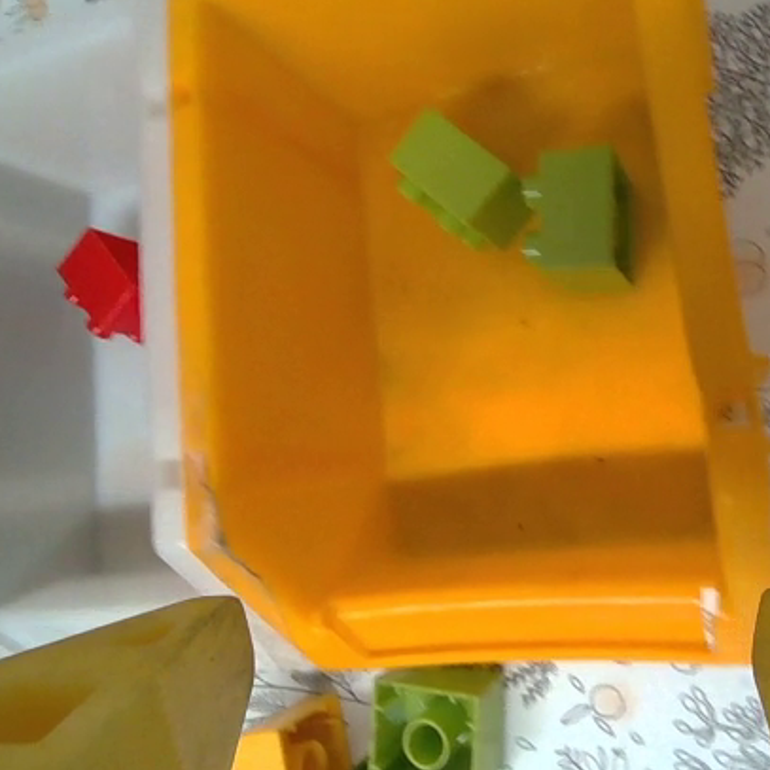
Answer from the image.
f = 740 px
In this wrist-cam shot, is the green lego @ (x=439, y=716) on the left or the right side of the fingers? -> For alignment with the green lego @ (x=439, y=716), the direction of travel is left.
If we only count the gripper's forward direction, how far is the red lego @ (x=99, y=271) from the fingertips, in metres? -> In the gripper's forward direction, the gap from the tips to the red lego @ (x=99, y=271) measures 0.157 metres.
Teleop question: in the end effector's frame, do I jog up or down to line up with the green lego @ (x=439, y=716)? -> In the gripper's own frame, pointing straight at the green lego @ (x=439, y=716) requires the gripper to move down.
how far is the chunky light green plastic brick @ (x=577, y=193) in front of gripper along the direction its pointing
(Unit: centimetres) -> Looking down the gripper's axis, the fingertips are behind the chunky light green plastic brick @ (x=577, y=193) by 11.5 centimetres.
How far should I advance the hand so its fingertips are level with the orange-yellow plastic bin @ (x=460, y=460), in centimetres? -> The fingertips would come level with the orange-yellow plastic bin @ (x=460, y=460) after a forward move of 11.7 centimetres.
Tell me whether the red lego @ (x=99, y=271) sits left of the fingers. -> yes
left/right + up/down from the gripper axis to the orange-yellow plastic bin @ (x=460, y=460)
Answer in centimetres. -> The sideways and vertical offset from the gripper's axis to the orange-yellow plastic bin @ (x=460, y=460) is 1.0 centimetres left and 5.3 centimetres down.
